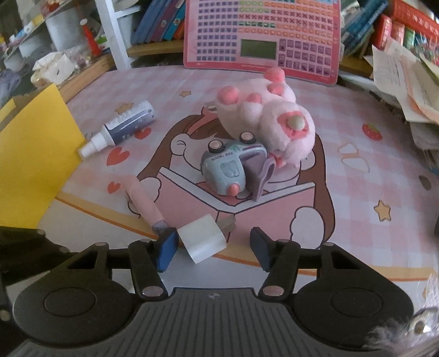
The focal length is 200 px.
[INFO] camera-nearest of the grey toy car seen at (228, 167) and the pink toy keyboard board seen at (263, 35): the grey toy car
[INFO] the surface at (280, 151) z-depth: 17.2 cm
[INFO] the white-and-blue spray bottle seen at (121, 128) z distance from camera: 24.4 cm
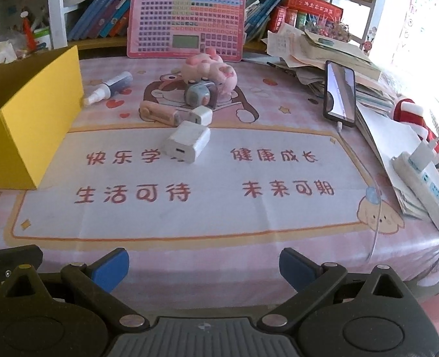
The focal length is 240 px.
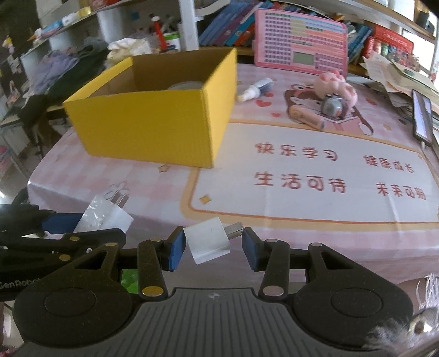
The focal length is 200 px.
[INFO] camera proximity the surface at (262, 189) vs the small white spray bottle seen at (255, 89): the surface at (262, 189)
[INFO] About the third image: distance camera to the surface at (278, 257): 7.9 cm
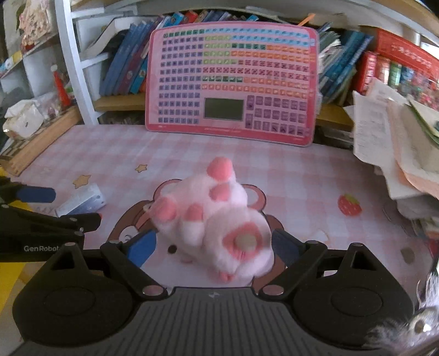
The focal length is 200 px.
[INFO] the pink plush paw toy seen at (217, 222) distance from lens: 15.1 cm
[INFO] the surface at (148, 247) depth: 11.4 cm
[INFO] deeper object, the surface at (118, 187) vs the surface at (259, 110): the surface at (259, 110)
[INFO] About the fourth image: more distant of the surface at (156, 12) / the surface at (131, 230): the surface at (156, 12)
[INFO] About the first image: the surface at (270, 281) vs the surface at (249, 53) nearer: the surface at (270, 281)
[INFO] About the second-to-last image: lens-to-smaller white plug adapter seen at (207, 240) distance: 13.1 cm
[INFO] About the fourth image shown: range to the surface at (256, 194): 25.4 cm
